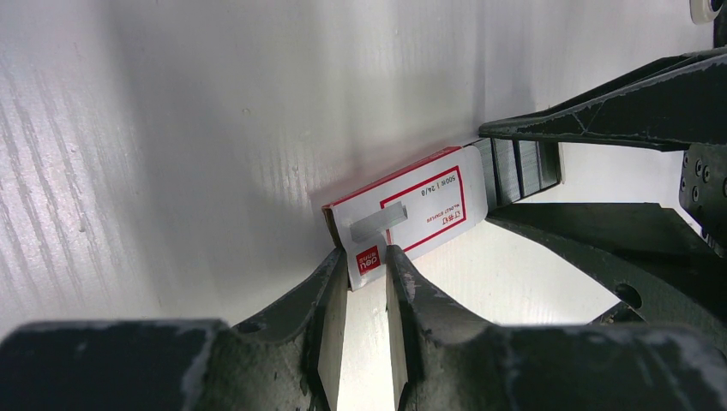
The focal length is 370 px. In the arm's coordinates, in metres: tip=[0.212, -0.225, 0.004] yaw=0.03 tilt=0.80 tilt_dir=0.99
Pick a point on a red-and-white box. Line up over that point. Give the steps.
Red-and-white box: at (417, 207)
Where the gripper would land: (364, 252)
Gap right in the picture ~ 0.022 m
Gap up in the picture ~ 0.017 m
Picture right, in the arm's axes = (cos(yaw), sin(yaw)) = (cos(0.03), sin(0.03)) = (1.000, 0.030)
Picture up, in the arm's axes = (-sin(yaw), cos(yaw)) = (-0.030, 1.000)
Move = gap right * picture right + gap up * picture up = 0.022 * (1.000, 0.030) + 0.017 * (-0.030, 1.000) = (0.021, 0.018) m
Goal = tip + move = (0.212, -0.225) + (0.021, 0.018) = (0.233, -0.207) m
Length of the move = sqrt(0.021**2 + 0.018**2) = 0.028 m
Lined up to begin with (within 0.02 m)? 0.028 >= 0.02, so no
